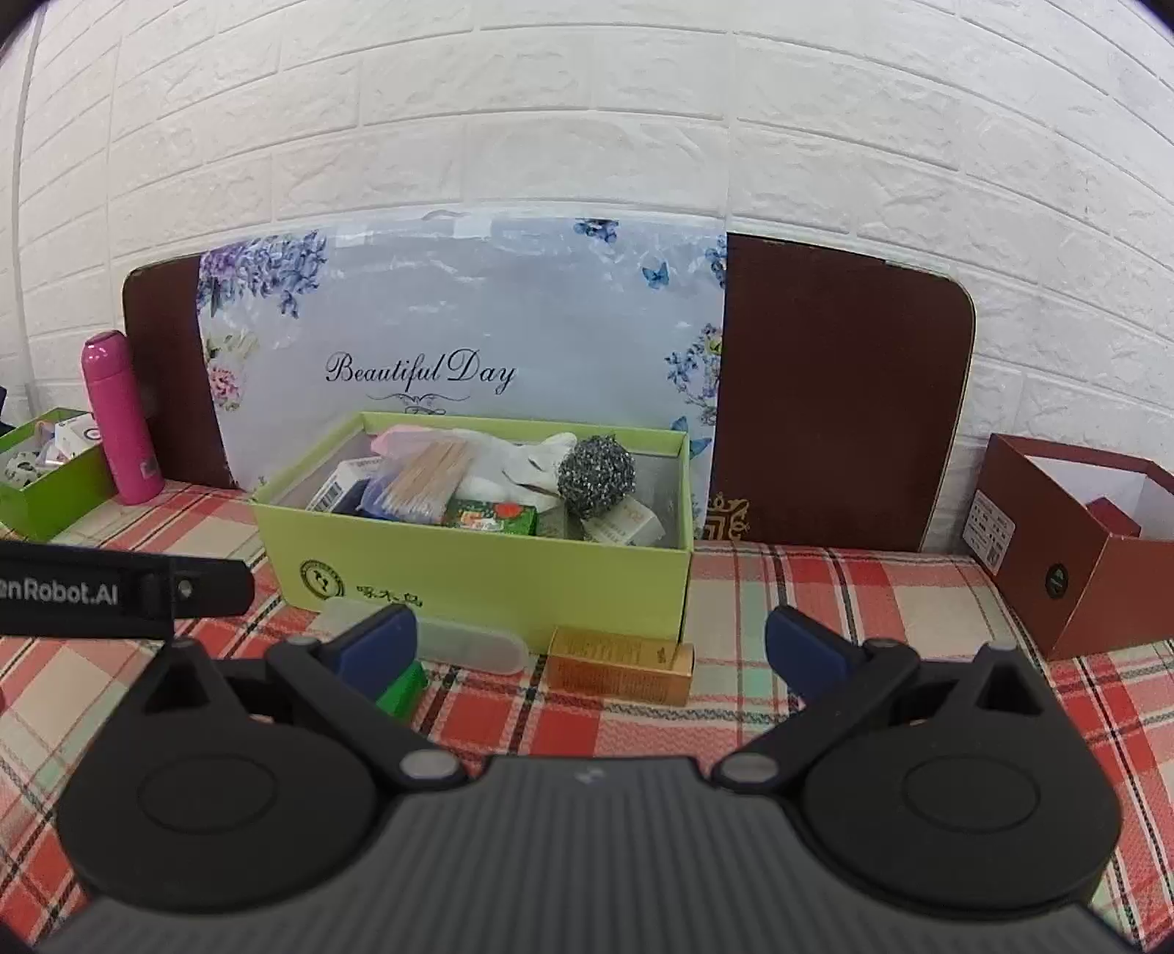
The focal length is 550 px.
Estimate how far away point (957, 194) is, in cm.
32.2
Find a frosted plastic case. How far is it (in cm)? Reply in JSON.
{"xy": [469, 642], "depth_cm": 30.8}
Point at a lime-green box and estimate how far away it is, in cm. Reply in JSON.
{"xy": [477, 565], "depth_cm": 29.6}
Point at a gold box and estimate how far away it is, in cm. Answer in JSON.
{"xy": [620, 664], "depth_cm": 28.4}
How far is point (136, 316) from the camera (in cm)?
44.6
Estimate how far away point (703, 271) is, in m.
0.36
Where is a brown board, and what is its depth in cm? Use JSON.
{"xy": [844, 396], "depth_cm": 38.7}
